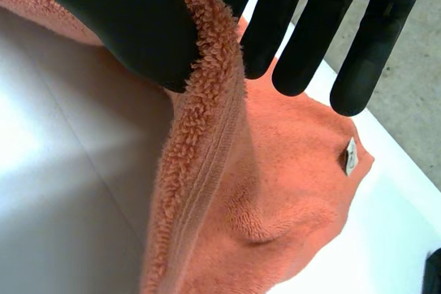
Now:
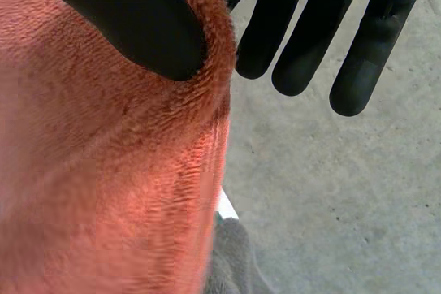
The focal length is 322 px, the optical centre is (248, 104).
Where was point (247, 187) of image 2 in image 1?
out of view
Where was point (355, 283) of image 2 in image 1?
out of view
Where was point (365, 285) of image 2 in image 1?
out of view
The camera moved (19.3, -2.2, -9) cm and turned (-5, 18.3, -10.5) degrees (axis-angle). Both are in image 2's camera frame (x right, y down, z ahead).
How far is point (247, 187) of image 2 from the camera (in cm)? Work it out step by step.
Match in image 1: out of view, so can't triangulate
Depth ≈ 73.5 cm
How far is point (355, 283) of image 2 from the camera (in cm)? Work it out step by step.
Match in image 1: out of view, so can't triangulate
Depth ≈ 71.1 cm
